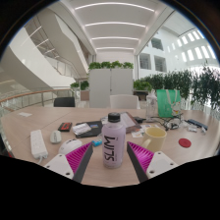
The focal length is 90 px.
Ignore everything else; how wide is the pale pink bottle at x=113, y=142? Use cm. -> ~5.8 centimetres
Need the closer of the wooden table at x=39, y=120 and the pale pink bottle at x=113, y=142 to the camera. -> The pale pink bottle
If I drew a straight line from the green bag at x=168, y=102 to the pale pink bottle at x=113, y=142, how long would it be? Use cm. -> ~69.6 centimetres
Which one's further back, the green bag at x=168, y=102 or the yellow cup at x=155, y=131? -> The green bag
